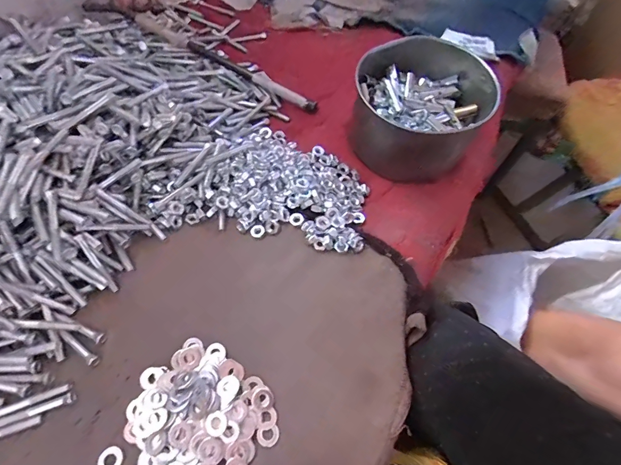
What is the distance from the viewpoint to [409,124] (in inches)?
14.55

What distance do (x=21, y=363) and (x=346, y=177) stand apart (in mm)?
330

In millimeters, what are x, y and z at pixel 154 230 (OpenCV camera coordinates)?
(-149, -2, 334)

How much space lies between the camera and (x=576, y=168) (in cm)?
87.4

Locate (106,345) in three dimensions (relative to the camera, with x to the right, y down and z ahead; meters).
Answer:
(-0.169, 0.094, 0.286)

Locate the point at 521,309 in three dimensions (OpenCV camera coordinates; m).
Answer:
(0.249, 0.091, 0.414)

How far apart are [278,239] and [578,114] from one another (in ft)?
2.601

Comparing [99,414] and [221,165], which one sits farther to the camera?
[221,165]

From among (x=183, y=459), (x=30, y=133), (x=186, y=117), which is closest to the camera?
(x=183, y=459)

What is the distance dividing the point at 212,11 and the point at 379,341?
0.536m

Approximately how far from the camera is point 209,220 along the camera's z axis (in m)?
0.349

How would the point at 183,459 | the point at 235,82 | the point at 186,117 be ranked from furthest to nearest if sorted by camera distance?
the point at 235,82 → the point at 186,117 → the point at 183,459

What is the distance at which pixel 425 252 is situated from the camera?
13.67 inches

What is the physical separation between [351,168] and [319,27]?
10.87 inches

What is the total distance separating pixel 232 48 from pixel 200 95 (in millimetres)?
135

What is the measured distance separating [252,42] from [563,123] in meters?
0.679

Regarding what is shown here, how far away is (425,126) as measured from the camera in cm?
36.2

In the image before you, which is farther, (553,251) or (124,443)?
(553,251)

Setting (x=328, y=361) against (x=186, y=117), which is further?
(x=186, y=117)

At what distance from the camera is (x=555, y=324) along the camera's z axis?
1.236 ft

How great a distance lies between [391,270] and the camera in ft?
1.044

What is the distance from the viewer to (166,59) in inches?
17.45

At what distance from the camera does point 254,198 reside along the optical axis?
13.68 inches
